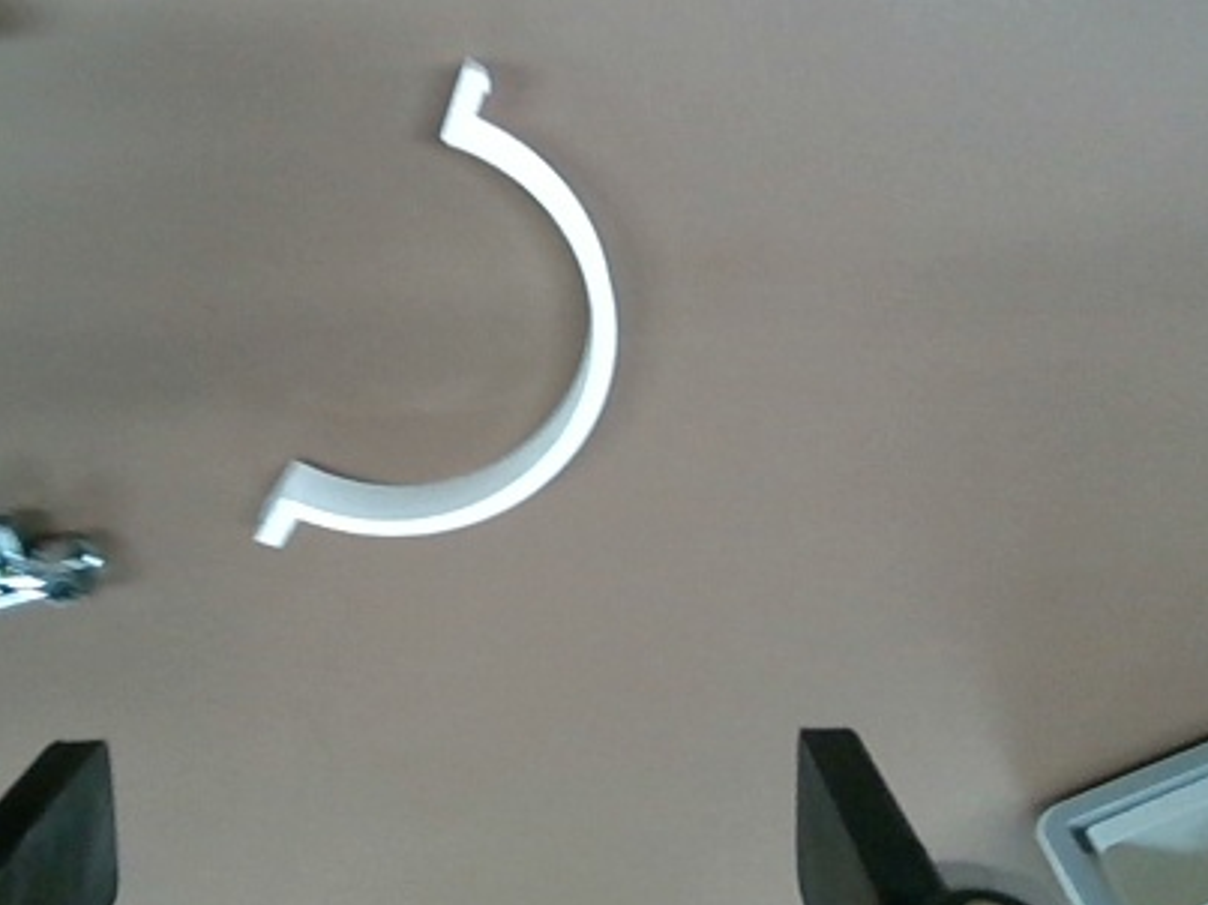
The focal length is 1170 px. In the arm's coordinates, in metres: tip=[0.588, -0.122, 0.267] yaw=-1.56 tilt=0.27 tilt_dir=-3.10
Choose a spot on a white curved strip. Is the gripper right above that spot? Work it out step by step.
White curved strip: pixel (307, 495)
Spot straight below the gripper: (494, 233)
Gap right in the image ≈ -0.073 m
Gap up in the image ≈ -0.096 m
Image right, in the arm's axes = (cos(yaw), sin(yaw)) = (cos(-1.56), sin(-1.56)) = (0.011, -1.000)
Image up, in the arm's axes = (-sin(yaw), cos(yaw)) = (1.000, 0.011)
Move = gap right × image right + gap up × image up = -0.073 × (0.011, -1.000) + (-0.096) × (1.000, 0.011) = (-0.097, 0.072) m
Target = tip + move = (0.588, -0.122) + (-0.097, 0.072) = (0.491, -0.050) m
Length of the move = √((-0.097)² + 0.072²) = 0.121 m
Lined up (within 0.02 m)? 0.121 ≥ 0.02, so no
